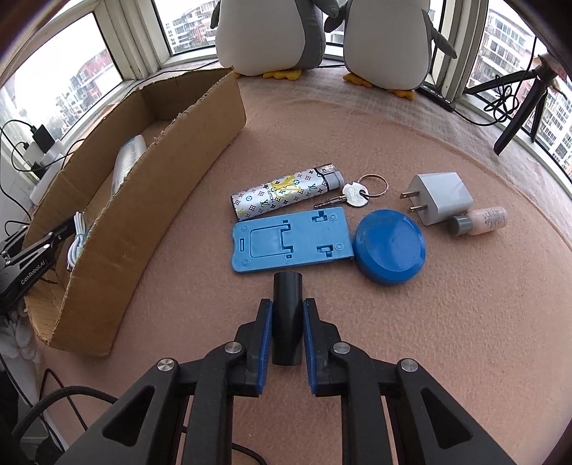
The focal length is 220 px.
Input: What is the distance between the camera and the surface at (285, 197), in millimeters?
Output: Around 150 mm.
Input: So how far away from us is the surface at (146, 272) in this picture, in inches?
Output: Looks like 5.7 in.
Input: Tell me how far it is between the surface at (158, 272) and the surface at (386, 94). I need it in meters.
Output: Roughly 0.334 m in a straight line.
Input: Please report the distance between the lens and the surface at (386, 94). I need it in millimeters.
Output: Roughly 226 mm.
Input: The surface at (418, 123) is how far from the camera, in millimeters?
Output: 198 mm from the camera.
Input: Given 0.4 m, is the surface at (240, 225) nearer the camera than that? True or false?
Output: true
